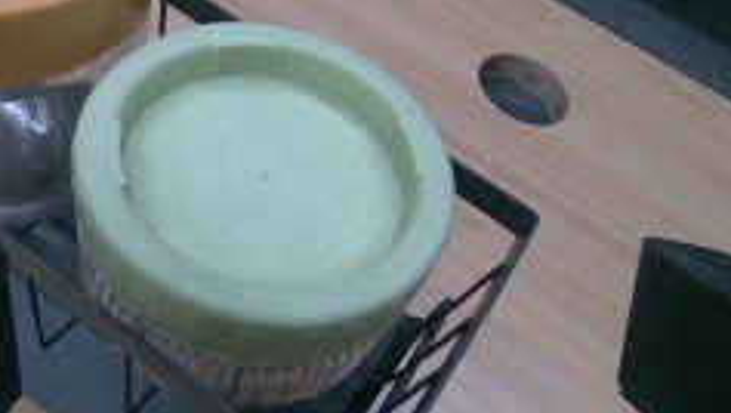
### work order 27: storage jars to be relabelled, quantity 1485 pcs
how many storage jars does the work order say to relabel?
the work order says 1485 pcs.

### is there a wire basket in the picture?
yes, a dark one

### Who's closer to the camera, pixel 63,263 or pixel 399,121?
pixel 399,121

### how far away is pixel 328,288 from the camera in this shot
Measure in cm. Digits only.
12.1

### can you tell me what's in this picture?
a container with a pale green lid sits in a dark wire basket next to another container with a yellow-orange lid, on a light wood surface with a round hole in it.

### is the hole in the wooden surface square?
no, it's round

